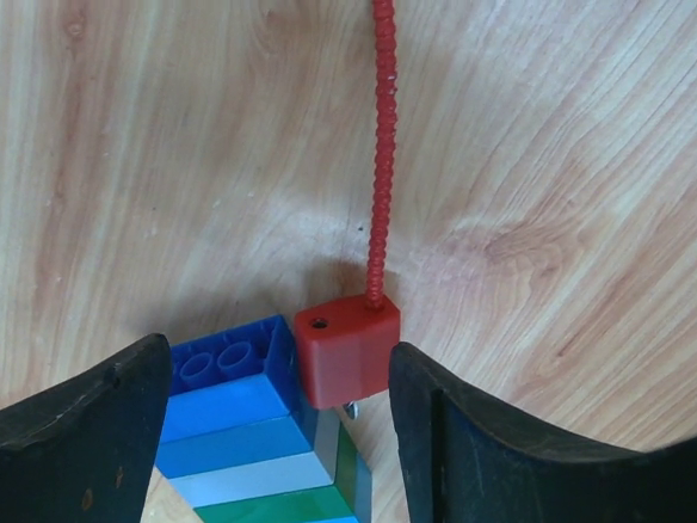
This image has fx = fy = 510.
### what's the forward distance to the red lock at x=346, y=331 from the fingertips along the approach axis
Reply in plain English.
About 9 mm.

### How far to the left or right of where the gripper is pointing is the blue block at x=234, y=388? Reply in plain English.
About 15 mm to the left.

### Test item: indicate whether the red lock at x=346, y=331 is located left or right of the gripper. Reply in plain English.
Right, judging by the image.

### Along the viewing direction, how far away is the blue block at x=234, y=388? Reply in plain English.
It's roughly 166 mm from the lens.

